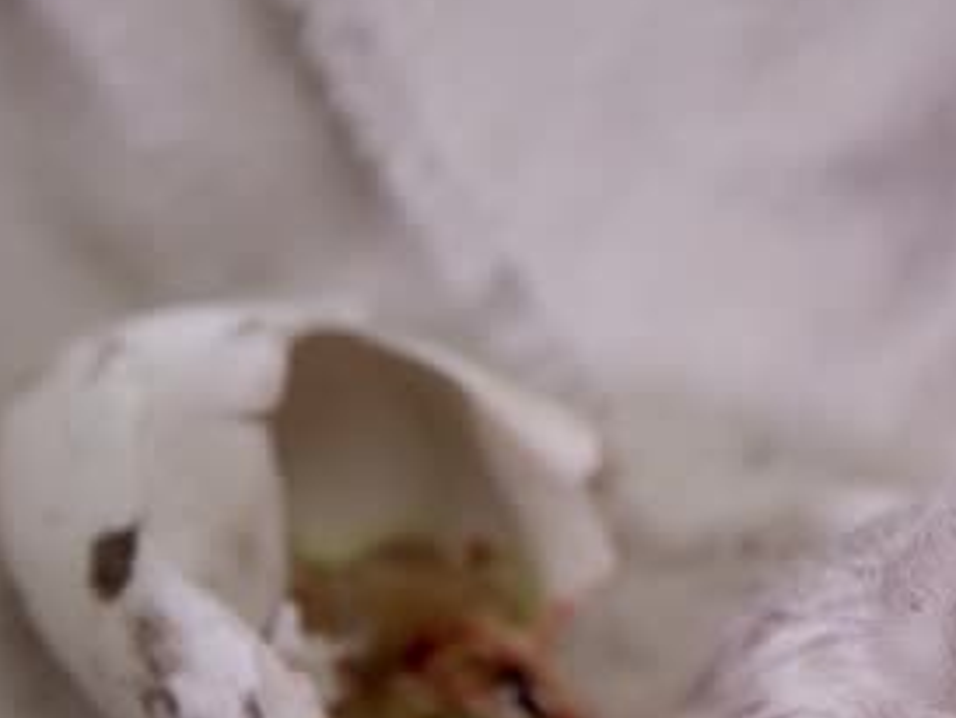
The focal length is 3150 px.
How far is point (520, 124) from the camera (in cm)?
41.5
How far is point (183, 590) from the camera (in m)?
0.340
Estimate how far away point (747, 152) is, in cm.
41.4
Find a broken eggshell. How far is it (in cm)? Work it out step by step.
Location: (229, 506)
Opposite edges: (33, 618), (572, 415)
Span in pixels = √((572 − 33)² + (618 − 415)²) = 576 px
Real span ≈ 6.5 cm
Distance from the camera = focal length × real span ÷ span in pixels = 3150 × 6.5 ÷ 576 = 35.5 cm
